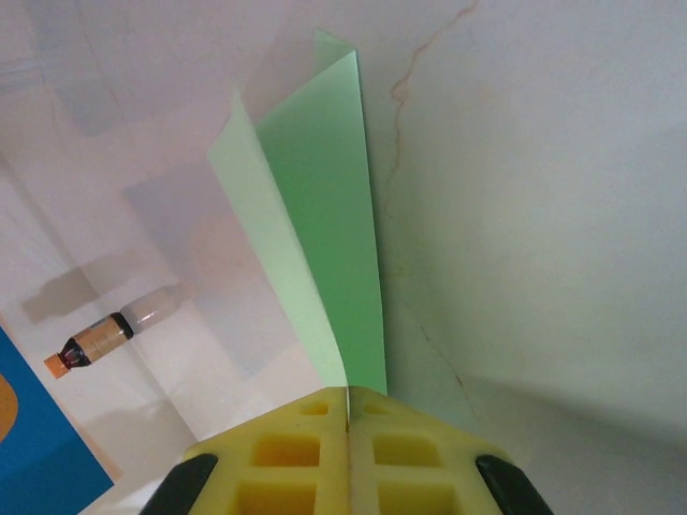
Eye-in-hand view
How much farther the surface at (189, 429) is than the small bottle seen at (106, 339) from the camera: 17 centimetres.
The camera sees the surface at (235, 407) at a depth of 34 centimetres.
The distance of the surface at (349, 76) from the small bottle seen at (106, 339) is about 57 centimetres.
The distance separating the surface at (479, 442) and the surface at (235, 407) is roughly 31 centimetres.
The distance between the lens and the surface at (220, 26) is 11 centimetres.
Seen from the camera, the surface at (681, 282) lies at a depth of 6 centimetres.
